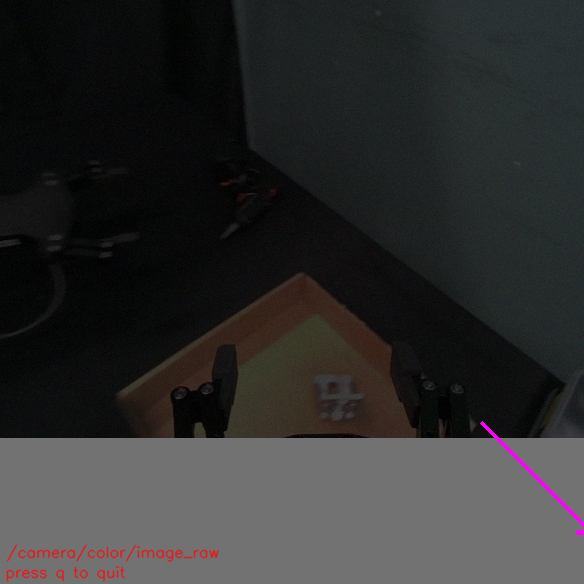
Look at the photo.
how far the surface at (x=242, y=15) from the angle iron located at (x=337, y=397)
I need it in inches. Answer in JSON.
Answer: {"estimate_in": 35}
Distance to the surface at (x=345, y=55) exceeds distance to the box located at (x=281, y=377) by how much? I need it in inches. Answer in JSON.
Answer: {"estimate_in": 15}
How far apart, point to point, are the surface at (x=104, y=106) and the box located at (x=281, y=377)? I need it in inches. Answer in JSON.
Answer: {"estimate_in": 24}
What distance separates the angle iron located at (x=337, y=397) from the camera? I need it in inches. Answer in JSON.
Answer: {"estimate_in": 12}
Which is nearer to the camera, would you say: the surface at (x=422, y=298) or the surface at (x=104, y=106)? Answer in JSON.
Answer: {"estimate": "surface at (x=422, y=298)"}
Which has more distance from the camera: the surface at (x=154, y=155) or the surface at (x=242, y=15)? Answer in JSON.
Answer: {"estimate": "surface at (x=242, y=15)"}
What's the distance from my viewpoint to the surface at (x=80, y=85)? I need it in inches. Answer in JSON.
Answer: {"estimate_in": 30}
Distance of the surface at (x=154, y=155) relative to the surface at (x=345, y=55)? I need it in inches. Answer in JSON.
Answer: {"estimate_in": 16}
